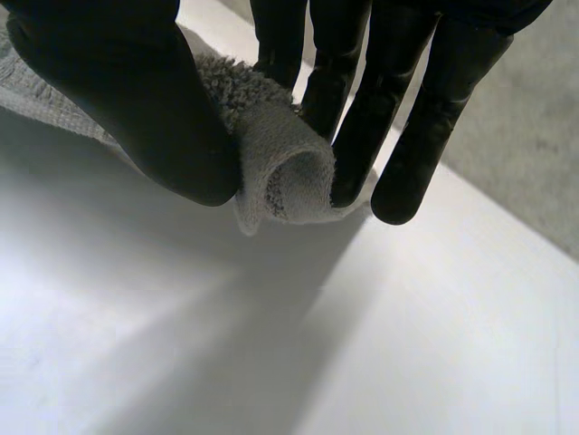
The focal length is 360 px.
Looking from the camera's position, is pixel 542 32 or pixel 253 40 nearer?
pixel 542 32

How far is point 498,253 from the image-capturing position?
499 millimetres

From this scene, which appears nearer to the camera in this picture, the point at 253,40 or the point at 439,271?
the point at 439,271

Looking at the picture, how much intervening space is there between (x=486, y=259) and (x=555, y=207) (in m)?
0.16

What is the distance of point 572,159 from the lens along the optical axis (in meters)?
0.51

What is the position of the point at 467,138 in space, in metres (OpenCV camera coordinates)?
(0.293, -0.123, 0.574)

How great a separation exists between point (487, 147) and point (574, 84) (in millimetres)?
130

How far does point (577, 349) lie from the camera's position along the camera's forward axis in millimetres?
434

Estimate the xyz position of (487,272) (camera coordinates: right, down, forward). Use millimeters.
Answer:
(265, 76, 468)

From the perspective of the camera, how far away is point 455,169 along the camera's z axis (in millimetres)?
598

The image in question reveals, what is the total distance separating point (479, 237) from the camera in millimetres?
508

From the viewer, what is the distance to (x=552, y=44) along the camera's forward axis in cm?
47.9

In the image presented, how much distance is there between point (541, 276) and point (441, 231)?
158mm

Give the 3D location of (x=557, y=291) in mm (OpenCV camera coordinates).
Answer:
(376, 106, 489)

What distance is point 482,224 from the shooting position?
53.0cm

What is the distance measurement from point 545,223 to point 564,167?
9.0cm

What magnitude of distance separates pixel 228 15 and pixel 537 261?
698 mm

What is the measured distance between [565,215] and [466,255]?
195 millimetres

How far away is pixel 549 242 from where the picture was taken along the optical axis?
554 mm

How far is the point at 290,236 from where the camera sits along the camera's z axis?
393mm
